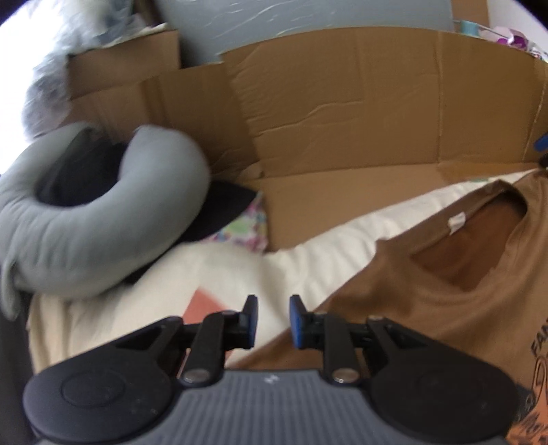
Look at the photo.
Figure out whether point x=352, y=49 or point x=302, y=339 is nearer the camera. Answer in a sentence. Point x=302, y=339 is in front.
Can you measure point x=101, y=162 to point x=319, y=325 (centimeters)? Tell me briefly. About 28.7 cm apart.
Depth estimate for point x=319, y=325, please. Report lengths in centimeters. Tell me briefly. About 9.4 cm.
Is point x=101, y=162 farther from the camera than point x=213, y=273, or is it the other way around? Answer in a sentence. Point x=101, y=162 is farther.
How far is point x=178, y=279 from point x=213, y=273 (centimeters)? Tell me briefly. Approximately 3.0 cm.
